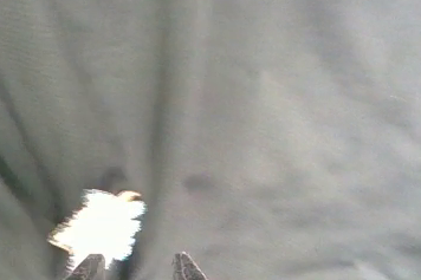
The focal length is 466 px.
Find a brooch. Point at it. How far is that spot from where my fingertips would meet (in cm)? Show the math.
Where the fingertips would meet: pixel (138, 263), depth: about 14.9 cm
Brooch: pixel (97, 226), depth: about 18.9 cm
Forward = object depth - fingertip depth = 18.9 - 14.9 = 4.0 cm
Right of the fingertips: about -1.8 cm
Down from the fingertips: about -1.0 cm
Straight-line distance = sqrt(forward^2 + right^2 + down^2) = sqrt(4.0^2 + (-1.8)^2 + (-1.0)^2) = 4.5 cm
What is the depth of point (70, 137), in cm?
17.1
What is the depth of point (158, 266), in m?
0.21
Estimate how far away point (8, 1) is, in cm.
14.6
